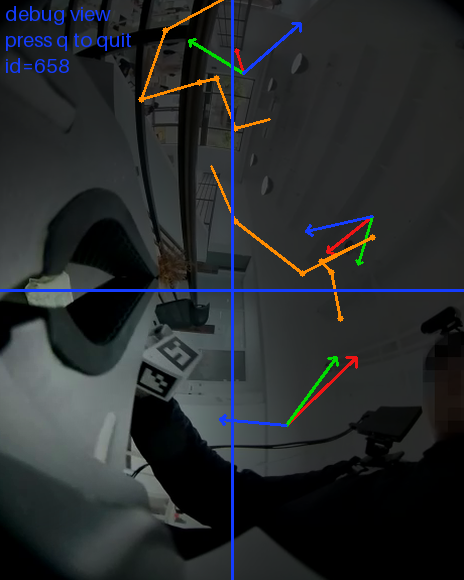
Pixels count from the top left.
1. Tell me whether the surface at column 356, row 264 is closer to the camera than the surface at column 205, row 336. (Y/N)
Y
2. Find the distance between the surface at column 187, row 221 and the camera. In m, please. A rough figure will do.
0.8
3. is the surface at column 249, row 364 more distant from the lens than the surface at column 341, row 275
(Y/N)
Y
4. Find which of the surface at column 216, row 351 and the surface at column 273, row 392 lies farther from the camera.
surface at column 216, row 351
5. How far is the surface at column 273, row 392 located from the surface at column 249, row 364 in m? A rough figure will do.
2.0
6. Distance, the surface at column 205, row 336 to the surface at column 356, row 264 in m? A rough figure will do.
4.1
